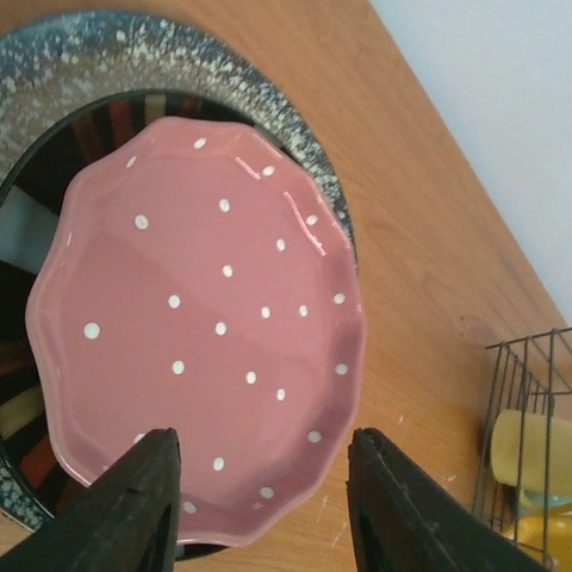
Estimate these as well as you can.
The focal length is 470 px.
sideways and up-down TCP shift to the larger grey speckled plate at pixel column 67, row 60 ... 3.5 inches to the left, 3.0 inches up
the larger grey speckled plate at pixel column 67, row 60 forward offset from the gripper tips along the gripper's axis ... 6.4 inches
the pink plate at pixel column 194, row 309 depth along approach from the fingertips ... 4.9 inches
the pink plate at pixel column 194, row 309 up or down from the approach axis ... down
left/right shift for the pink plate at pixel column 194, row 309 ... 1.2 inches to the left
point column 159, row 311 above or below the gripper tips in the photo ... above
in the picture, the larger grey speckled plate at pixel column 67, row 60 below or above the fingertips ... above
